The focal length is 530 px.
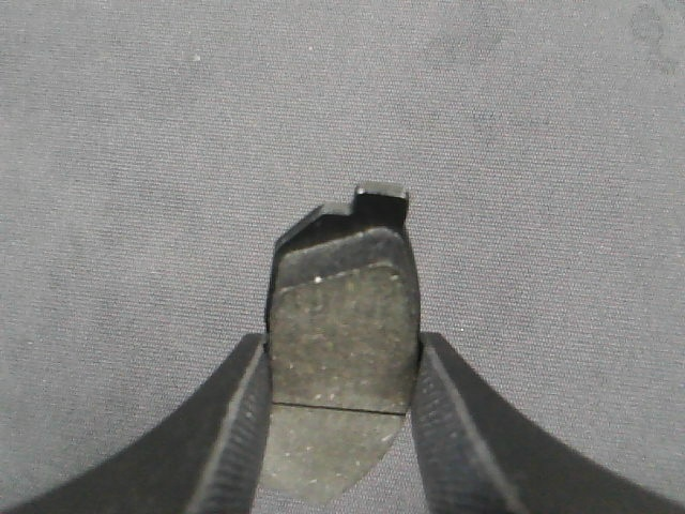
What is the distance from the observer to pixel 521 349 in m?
0.286

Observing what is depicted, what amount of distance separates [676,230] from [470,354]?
0.133 m

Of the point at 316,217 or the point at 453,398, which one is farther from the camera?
the point at 316,217

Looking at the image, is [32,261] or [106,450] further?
[32,261]

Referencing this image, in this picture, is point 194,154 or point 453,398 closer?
point 453,398

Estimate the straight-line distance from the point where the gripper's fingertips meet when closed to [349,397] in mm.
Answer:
8

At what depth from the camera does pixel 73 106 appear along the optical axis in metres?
0.334

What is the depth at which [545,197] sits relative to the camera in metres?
0.302

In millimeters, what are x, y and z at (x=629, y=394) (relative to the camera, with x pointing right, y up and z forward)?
(150, -81, 278)

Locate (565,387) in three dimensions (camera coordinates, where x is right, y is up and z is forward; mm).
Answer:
(118, -78, 281)

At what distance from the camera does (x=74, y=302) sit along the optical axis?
30.9cm

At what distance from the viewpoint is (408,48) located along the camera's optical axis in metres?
0.327

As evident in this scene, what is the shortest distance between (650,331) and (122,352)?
28.9 cm

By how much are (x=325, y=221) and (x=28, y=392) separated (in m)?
0.268

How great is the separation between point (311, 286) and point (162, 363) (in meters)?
0.215

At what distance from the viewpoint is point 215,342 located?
0.980 feet

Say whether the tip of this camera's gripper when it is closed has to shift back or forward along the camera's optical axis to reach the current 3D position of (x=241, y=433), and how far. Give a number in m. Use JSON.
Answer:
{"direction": "back", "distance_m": 0.033}

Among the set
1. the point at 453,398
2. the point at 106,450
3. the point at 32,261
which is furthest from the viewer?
the point at 32,261

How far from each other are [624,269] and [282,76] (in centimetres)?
22.7

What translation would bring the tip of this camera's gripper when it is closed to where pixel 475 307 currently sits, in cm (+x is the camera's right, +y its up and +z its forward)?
(7.4, -0.8, 17.2)

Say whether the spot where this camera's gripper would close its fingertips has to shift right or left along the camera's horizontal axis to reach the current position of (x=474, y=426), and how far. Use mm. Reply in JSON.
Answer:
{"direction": "right", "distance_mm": 20}

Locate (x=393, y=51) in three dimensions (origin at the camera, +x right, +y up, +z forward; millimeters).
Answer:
(32, 116, 328)

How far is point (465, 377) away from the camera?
96 mm

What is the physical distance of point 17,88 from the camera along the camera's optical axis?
0.339m

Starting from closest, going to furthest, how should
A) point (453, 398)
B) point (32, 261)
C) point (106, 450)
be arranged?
1. point (453, 398)
2. point (106, 450)
3. point (32, 261)

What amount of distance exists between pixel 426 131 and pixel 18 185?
0.250 m

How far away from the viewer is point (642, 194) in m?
0.298
